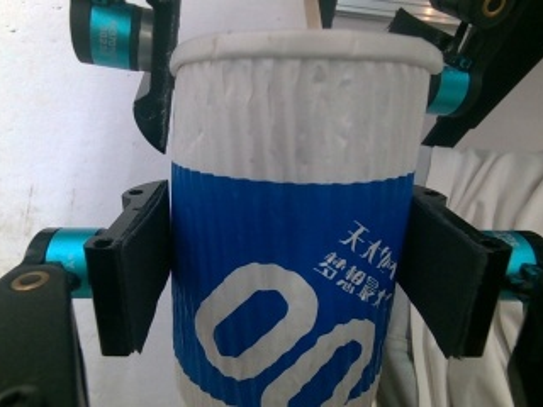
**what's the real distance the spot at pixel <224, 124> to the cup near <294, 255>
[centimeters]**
approx. 2.8 centimetres

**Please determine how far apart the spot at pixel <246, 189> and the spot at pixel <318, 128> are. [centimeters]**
approx. 1.7 centimetres

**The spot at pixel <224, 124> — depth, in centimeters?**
approx. 6.9 centimetres

